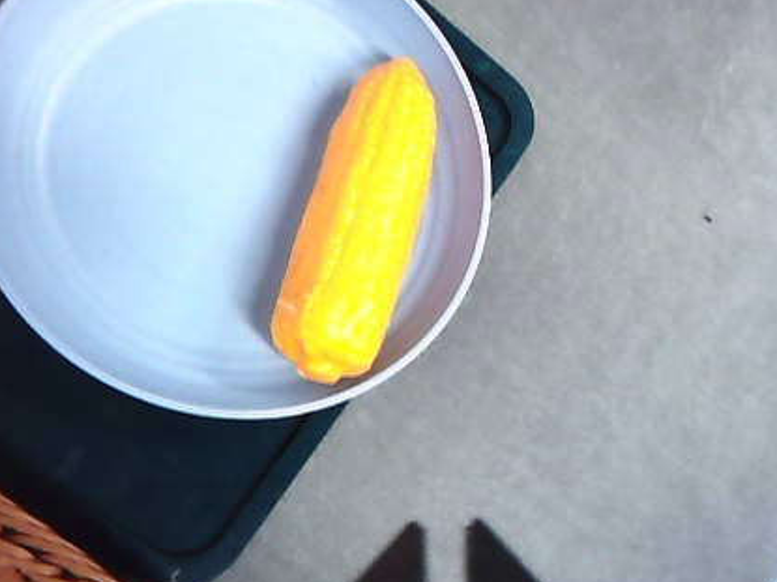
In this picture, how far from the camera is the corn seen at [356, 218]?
12.9 inches
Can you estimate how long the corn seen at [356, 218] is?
5.5 inches
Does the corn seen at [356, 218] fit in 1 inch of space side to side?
No
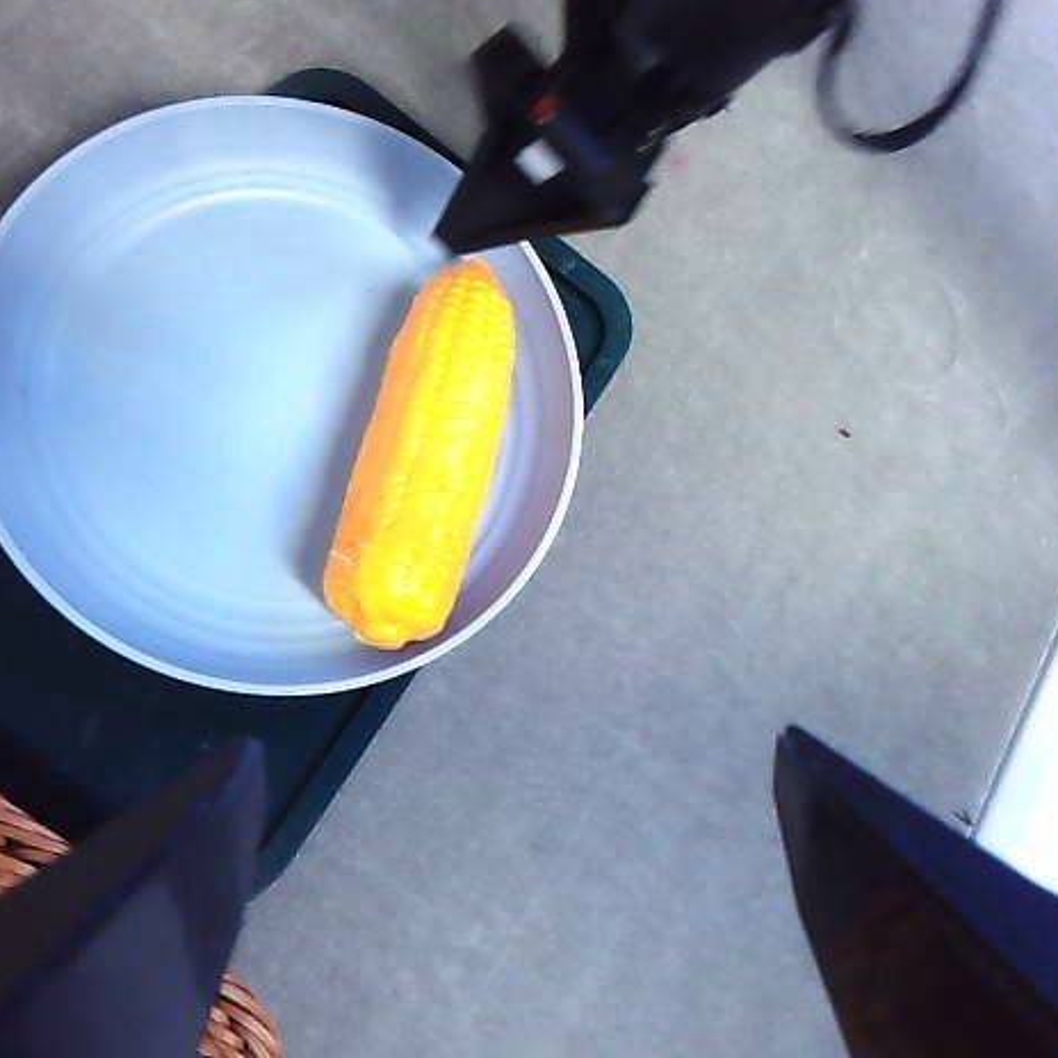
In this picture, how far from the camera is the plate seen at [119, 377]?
13.8 inches
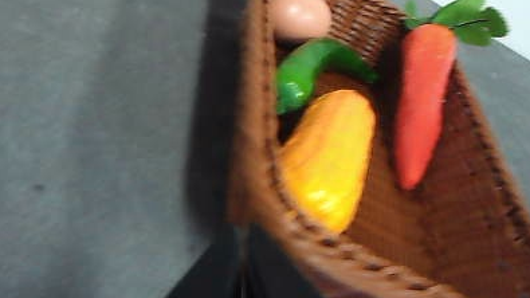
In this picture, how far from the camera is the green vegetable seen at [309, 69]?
15.1 inches
